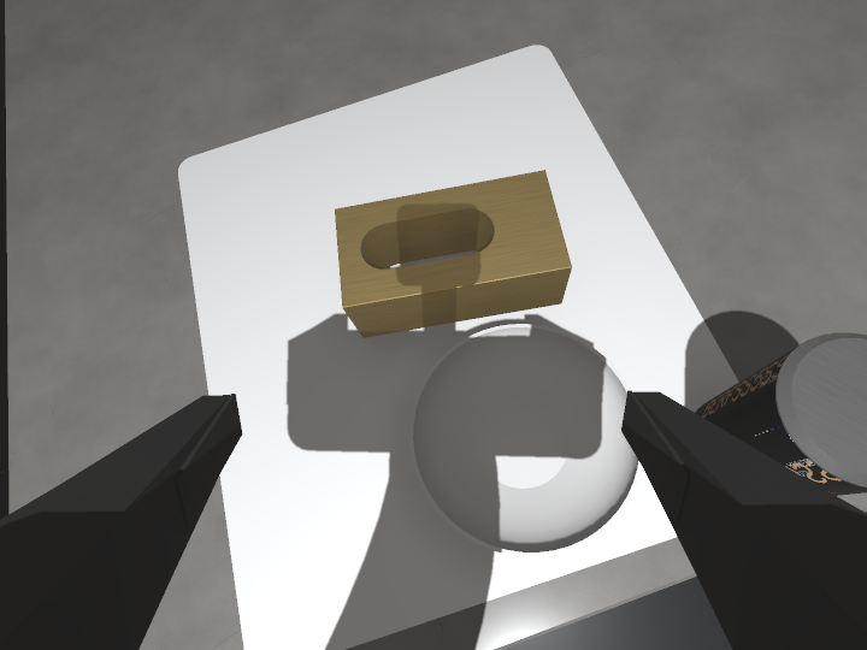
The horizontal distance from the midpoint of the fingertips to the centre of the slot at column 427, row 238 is 15.3 centimetres.
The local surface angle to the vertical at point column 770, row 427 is 0°.
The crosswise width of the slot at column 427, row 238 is 3.5 centimetres.
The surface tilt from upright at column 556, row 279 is 0°.
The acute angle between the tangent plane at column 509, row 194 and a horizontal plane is 0°.
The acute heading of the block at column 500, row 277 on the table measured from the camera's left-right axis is 8°.
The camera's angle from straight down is 23°.
